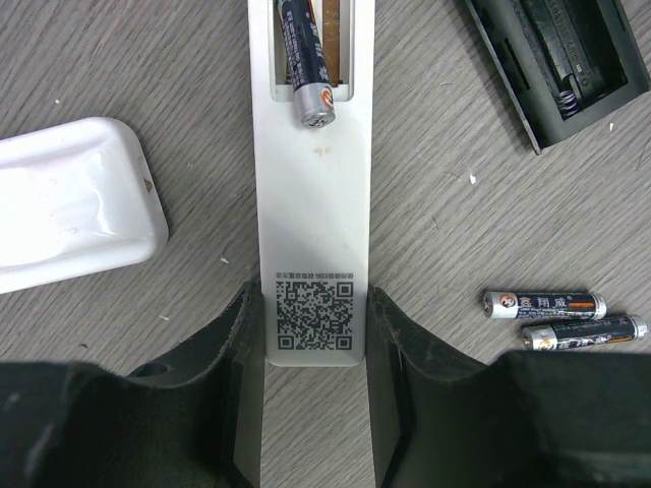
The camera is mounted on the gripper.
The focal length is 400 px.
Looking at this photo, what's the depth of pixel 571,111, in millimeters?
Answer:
126
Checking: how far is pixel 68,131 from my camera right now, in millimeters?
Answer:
123
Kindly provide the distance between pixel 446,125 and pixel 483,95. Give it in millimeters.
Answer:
16
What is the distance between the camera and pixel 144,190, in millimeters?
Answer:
132
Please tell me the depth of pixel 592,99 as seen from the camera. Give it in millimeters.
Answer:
128
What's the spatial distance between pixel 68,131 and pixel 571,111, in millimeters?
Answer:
158
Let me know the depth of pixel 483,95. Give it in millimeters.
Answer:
134
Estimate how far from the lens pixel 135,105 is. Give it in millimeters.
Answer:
135
